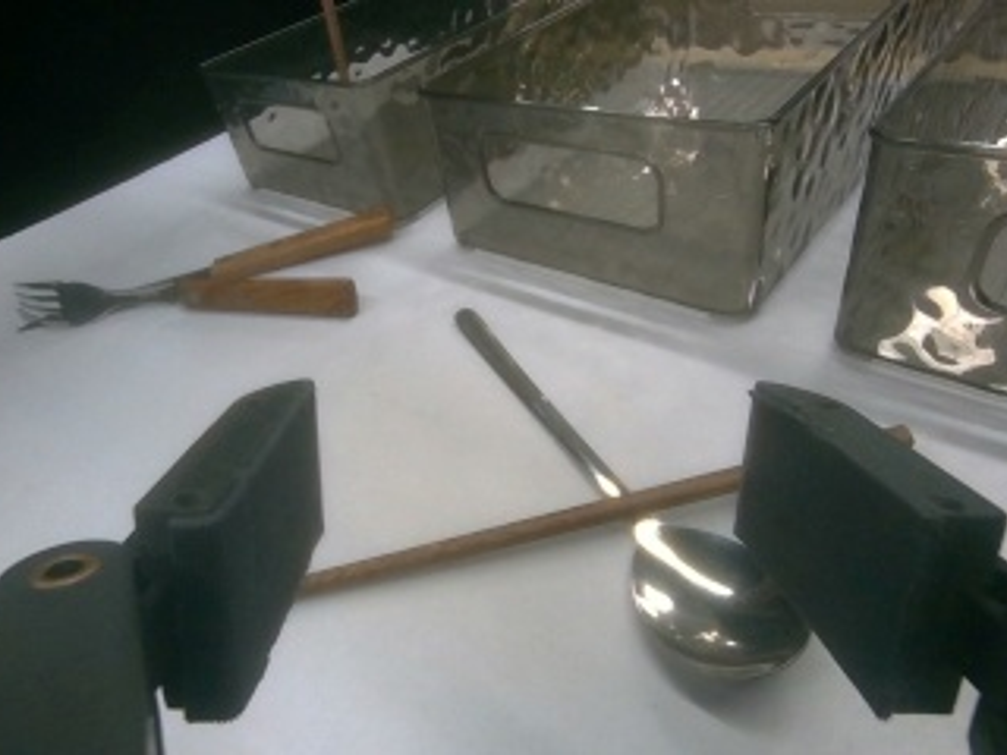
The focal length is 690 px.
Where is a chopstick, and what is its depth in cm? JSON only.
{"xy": [511, 536], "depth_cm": 19.9}
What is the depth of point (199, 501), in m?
0.07
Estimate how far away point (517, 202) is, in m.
0.29
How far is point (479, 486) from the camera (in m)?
0.22
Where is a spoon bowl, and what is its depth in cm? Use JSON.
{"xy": [719, 602], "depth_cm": 15.9}
